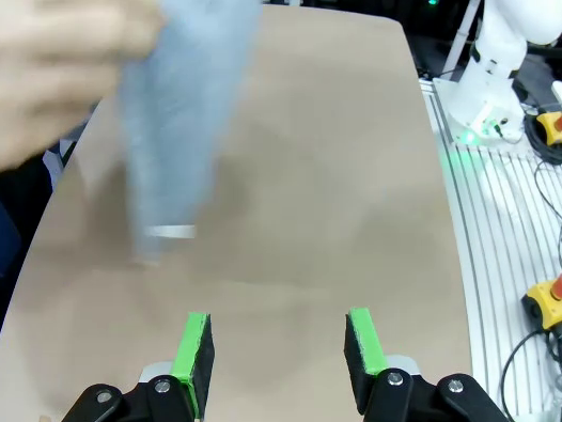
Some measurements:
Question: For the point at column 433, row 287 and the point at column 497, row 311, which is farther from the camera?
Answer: The point at column 497, row 311 is the farther one.

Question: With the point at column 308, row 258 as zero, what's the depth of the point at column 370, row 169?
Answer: 3.5 inches behind.

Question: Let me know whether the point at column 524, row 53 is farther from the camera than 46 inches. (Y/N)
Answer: N

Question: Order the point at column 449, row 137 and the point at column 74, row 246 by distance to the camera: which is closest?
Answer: The point at column 74, row 246 is nearer the lens.

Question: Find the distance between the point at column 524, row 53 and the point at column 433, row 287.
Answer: Straight line: 23.0 inches.

